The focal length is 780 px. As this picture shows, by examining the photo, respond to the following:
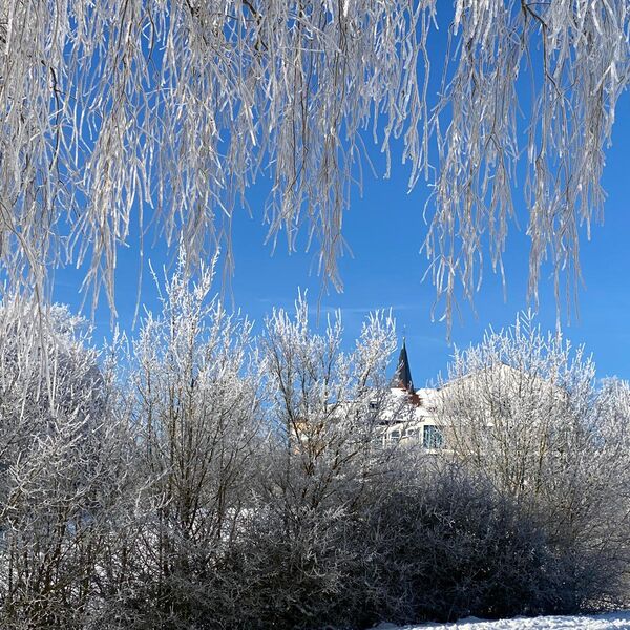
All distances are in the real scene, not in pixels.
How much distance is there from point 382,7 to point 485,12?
24cm

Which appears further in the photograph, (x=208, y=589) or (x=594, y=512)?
(x=594, y=512)

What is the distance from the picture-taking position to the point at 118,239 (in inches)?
60.5

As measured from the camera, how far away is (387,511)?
32.0ft

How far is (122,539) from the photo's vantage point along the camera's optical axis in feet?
26.9

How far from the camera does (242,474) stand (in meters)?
9.44

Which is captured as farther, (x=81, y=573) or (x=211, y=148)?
(x=81, y=573)

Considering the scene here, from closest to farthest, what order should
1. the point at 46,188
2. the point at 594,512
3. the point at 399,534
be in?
1. the point at 46,188
2. the point at 399,534
3. the point at 594,512

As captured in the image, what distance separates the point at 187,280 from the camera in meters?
1.61

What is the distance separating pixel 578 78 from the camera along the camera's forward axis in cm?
158

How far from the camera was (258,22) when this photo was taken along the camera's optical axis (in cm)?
176

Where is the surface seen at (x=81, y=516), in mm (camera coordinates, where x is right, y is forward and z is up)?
(-2460, 8203, -2117)

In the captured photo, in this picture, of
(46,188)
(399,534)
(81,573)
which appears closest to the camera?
(46,188)

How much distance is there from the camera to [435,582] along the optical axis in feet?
32.4

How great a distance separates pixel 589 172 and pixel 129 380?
846 centimetres

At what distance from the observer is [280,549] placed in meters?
8.75

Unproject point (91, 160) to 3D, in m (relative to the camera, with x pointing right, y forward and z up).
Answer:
(-0.45, 1.58, 0.31)

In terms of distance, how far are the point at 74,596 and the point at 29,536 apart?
0.95 metres

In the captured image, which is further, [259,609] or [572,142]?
[259,609]

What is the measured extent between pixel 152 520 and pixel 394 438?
3.36 meters

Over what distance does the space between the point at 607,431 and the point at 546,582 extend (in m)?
3.94

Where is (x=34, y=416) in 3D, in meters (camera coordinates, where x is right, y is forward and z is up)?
(-3.06, 8.50, -1.11)

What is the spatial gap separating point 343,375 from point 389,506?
174 cm
